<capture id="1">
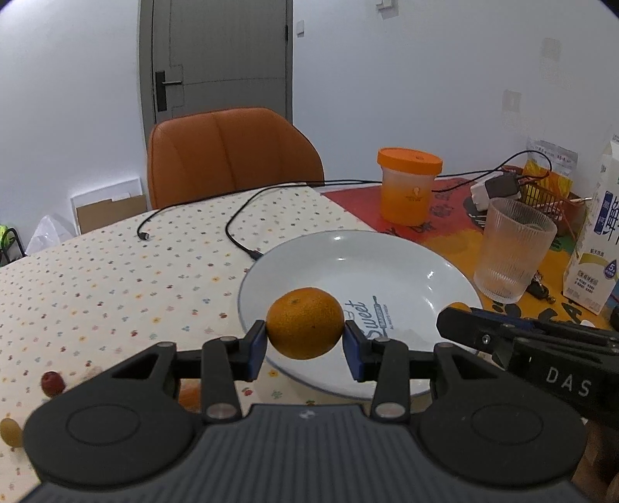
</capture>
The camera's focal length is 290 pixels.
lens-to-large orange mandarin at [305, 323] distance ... 136 millimetres.
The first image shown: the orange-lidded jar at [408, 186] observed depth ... 387 millimetres.
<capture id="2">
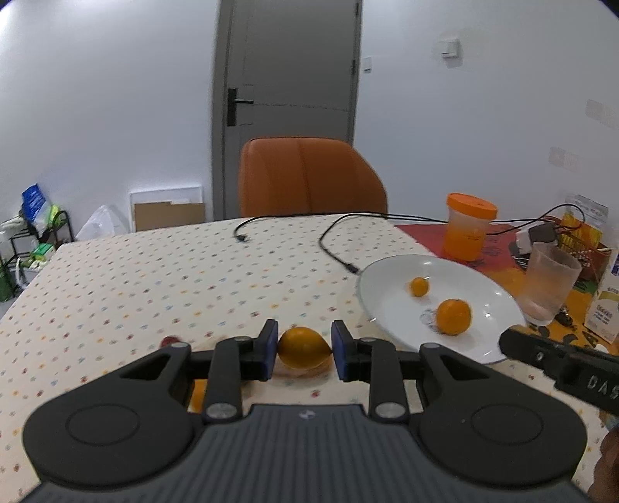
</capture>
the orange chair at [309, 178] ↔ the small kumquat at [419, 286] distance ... 511 millimetres.
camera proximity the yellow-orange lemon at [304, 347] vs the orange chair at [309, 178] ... The yellow-orange lemon.
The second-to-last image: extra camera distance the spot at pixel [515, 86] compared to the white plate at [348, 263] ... 184 millimetres.
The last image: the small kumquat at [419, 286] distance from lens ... 340 millimetres.
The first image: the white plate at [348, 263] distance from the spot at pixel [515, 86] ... 677 millimetres.
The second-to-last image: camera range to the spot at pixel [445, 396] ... 61 millimetres.
